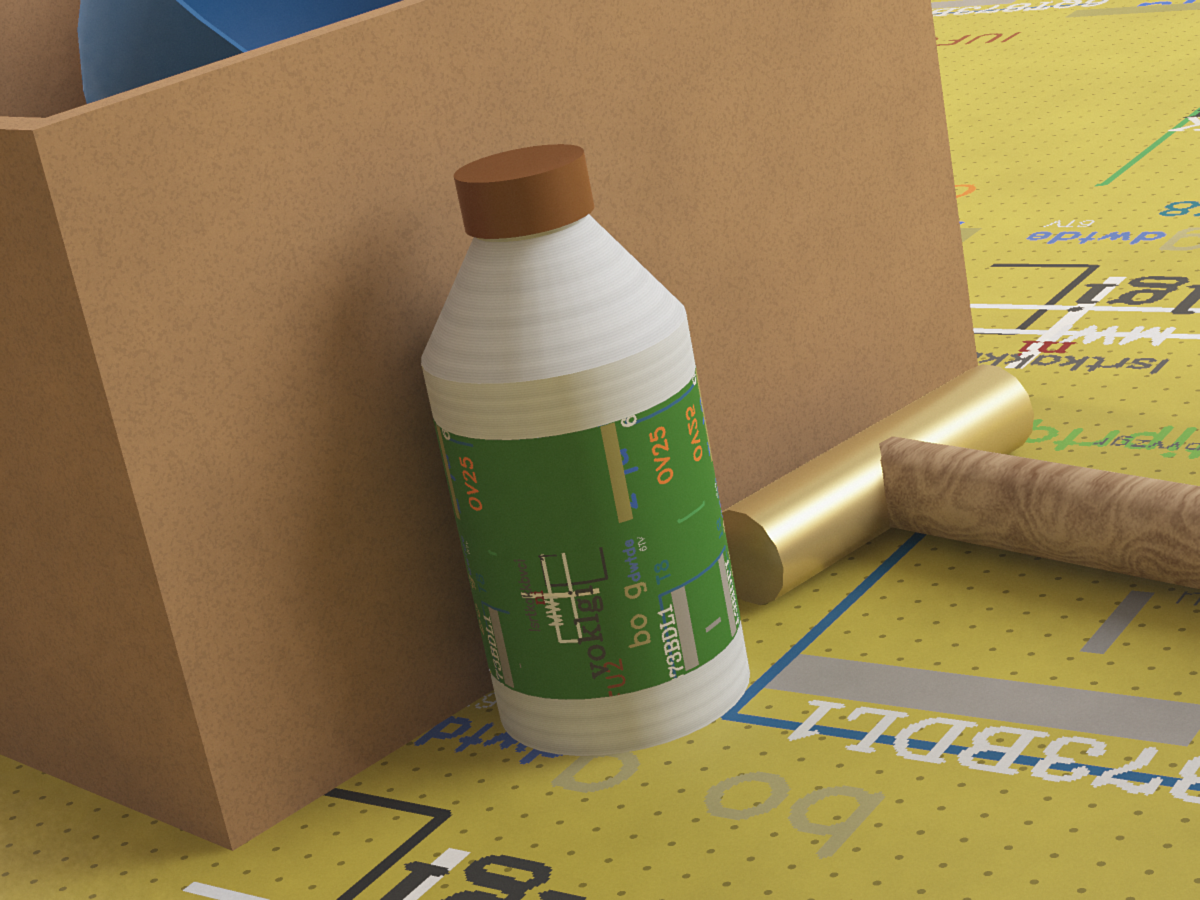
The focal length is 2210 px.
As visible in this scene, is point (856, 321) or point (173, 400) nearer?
point (173, 400)

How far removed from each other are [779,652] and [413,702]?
0.300ft

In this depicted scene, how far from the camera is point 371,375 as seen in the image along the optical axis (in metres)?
0.517

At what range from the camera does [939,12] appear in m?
1.280

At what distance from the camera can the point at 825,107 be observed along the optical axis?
0.624m

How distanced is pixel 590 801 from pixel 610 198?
0.160 meters

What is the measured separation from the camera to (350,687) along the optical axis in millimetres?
524

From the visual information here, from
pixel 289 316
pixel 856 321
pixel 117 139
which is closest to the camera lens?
pixel 117 139

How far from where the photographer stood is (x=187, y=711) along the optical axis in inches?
19.48

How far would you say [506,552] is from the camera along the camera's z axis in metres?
0.503

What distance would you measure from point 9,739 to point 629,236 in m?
0.206

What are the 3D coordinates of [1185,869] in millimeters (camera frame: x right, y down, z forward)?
(114, 82, 429)

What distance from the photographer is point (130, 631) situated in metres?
0.499

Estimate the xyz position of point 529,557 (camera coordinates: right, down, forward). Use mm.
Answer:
(-16, 24, 500)

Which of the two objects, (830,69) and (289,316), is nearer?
(289,316)

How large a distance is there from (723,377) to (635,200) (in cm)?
6.1

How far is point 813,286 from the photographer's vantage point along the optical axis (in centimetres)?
63.0
